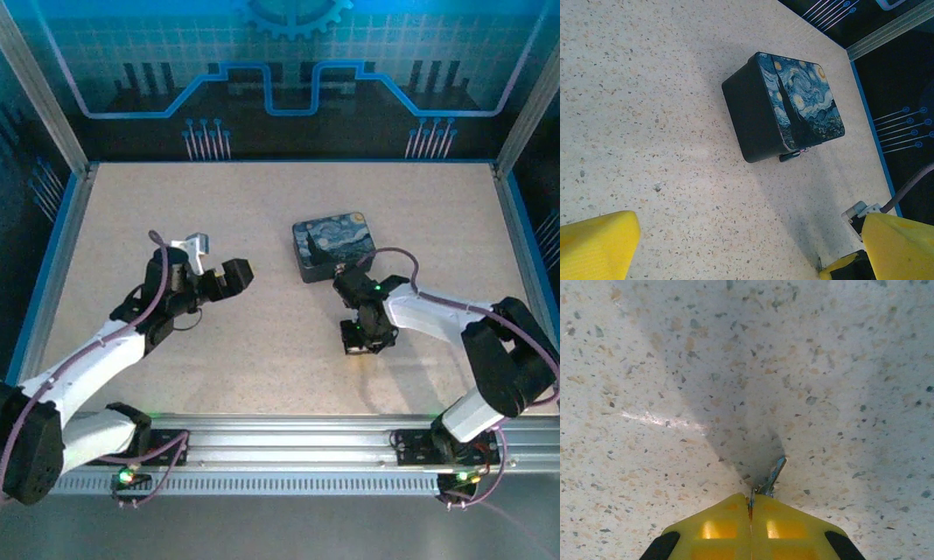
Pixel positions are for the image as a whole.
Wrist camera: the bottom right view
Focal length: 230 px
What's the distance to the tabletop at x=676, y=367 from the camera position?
7.8 centimetres.
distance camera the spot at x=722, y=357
7.5 centimetres.
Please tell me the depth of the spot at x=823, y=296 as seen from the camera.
6.6 centimetres.
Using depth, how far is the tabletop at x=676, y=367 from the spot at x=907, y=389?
7.7 centimetres.
